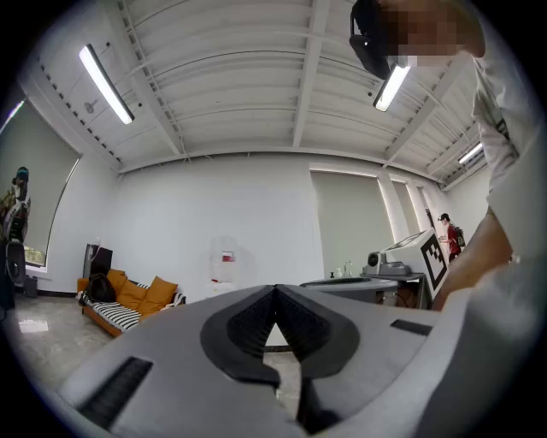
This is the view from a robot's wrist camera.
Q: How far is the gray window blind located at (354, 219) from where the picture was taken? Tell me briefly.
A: Its depth is about 73.0 in.
